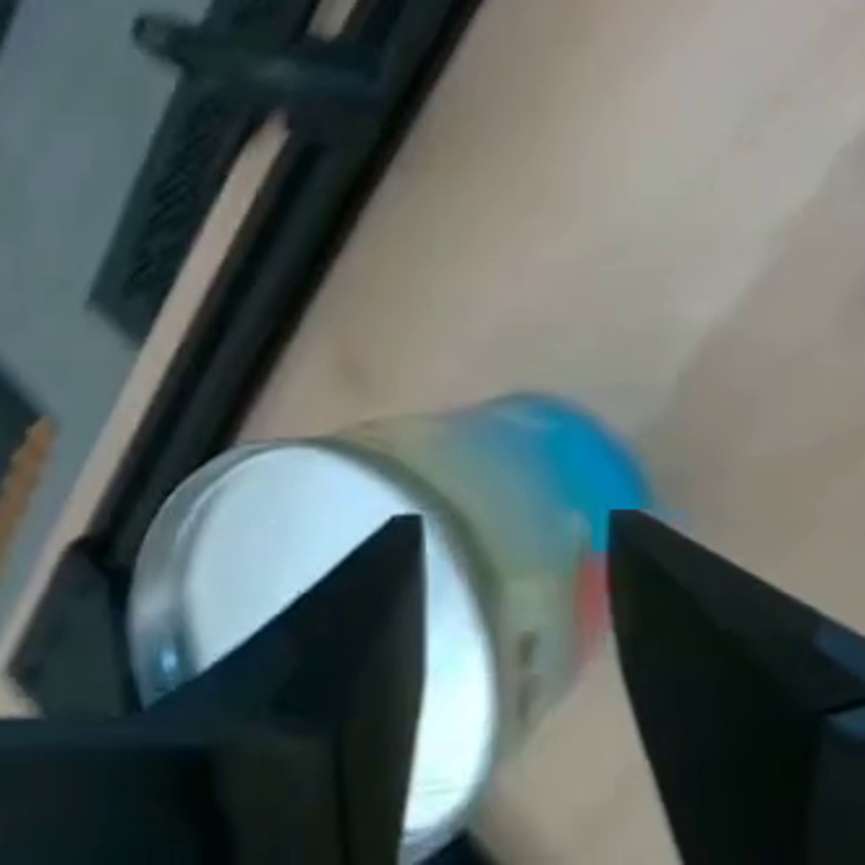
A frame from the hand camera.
Q1. fingers to the can near (280, 560) how far
Report lengths in centimeters. Just the number.
A1. 5.6

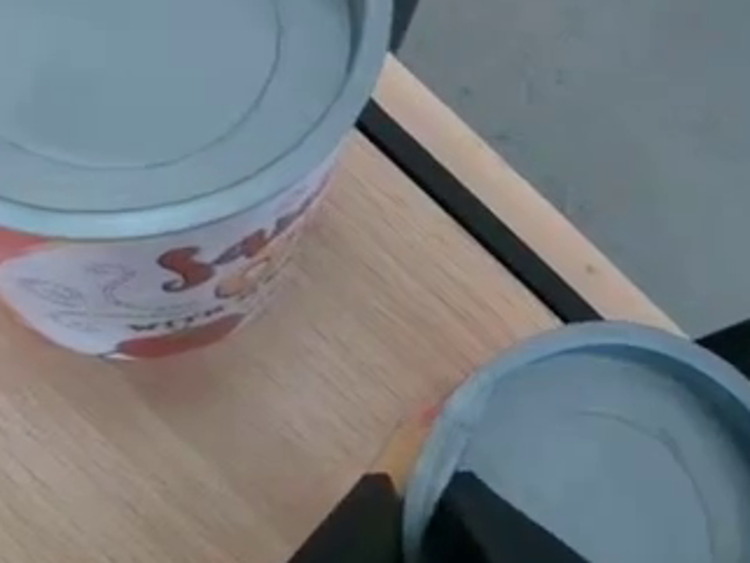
Q2. fingers to the small orange can near (627, 505) how far
Report lengths in centimeters. Just the number.
A2. 3.1

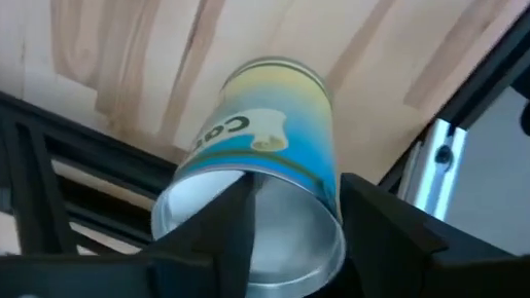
Q3. fingers to the blue-and-yellow can near (268, 148) how far
Report lengths in centimeters. Just the number.
A3. 1.7

